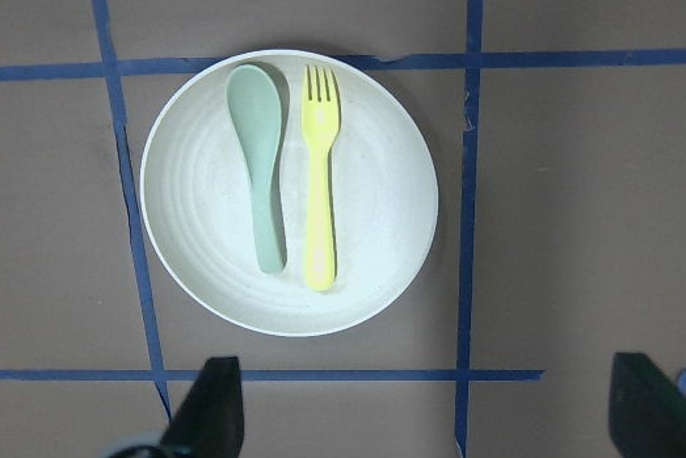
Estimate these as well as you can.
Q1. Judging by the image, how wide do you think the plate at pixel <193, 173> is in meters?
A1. 0.198

